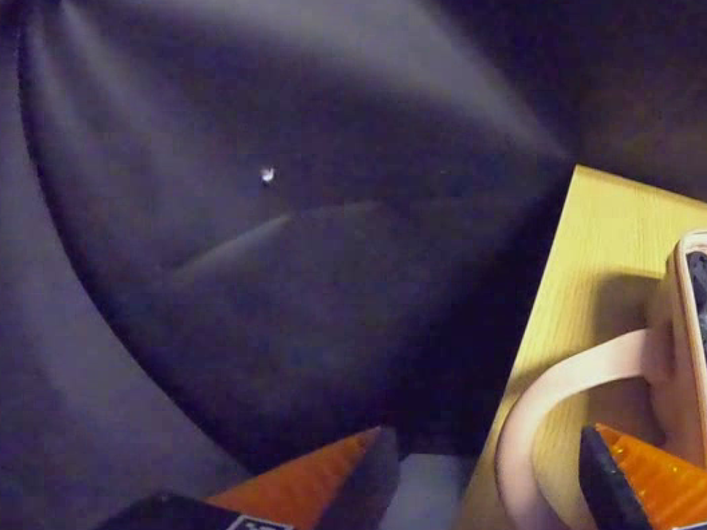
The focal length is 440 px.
The range from the camera to the spot at (x=256, y=328) is 36.7 centimeters.
The spot at (x=237, y=399) has a depth from the camera of 33.8 centimeters.
The camera sees the spot at (x=509, y=151) at a depth of 37.3 centimeters.
Comparing the spot at (x=193, y=39) and the spot at (x=182, y=375), the smaller distance from the camera belongs to the spot at (x=193, y=39).
The distance between the lens and the spot at (x=650, y=384) is 18.0 centimeters.
The spot at (x=651, y=130) lies at roughly 29.1 centimeters from the camera.
